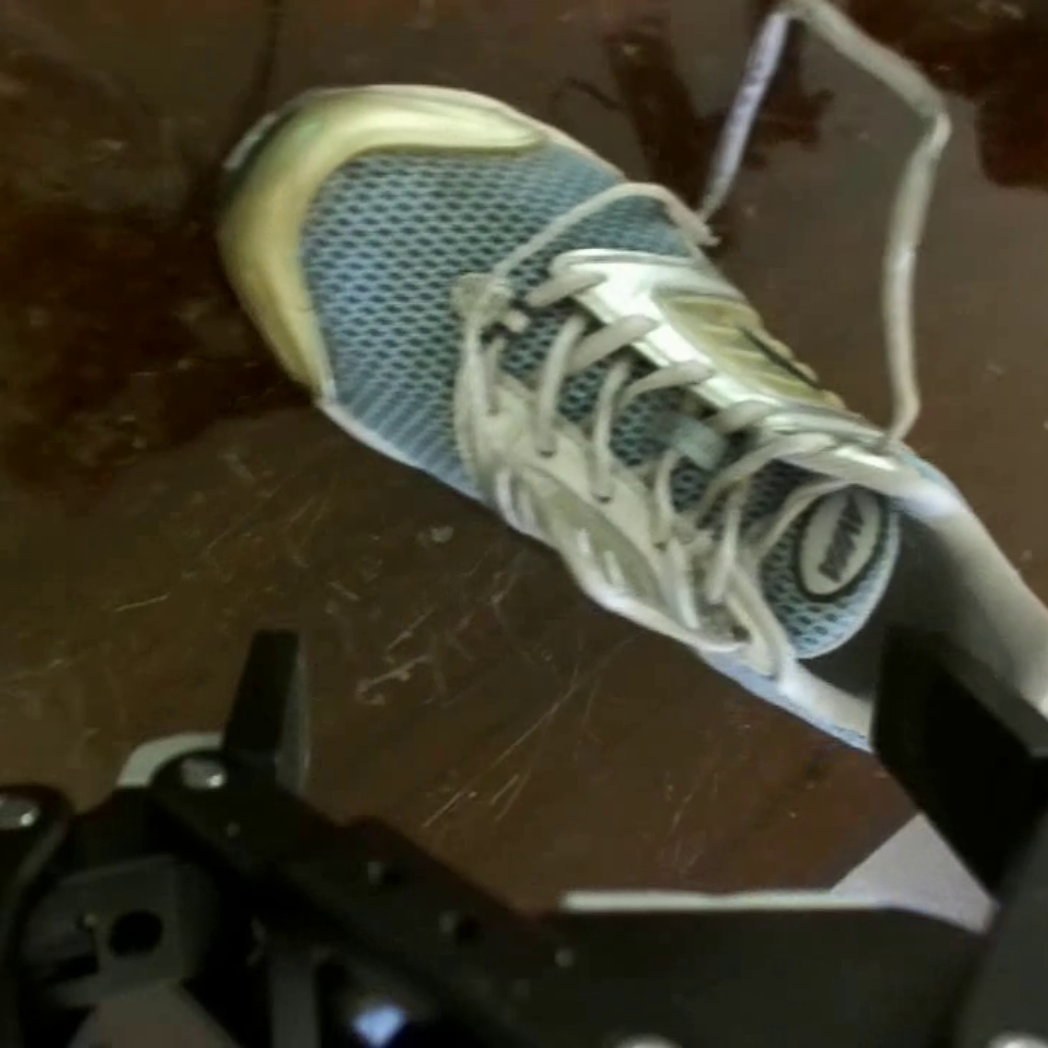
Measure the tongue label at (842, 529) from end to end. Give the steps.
Physical span ≈ 2.5 cm
Opposite edges: (830, 600), (849, 490)
Span in pixels = √((849 - 830)² + (600 - 490)²) = 112 px
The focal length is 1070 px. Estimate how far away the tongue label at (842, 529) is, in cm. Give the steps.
Depth = focal length × physical span / span in pixels = 1070 × 2.5 / 112 = 23.9 cm
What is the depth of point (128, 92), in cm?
29.3
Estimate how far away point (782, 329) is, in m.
0.37
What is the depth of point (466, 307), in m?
0.27
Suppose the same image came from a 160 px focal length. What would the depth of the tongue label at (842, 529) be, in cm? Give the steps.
Depth = focal length × physical span / span in pixels = 160 × 2.5 / 112 = 3.6 cm
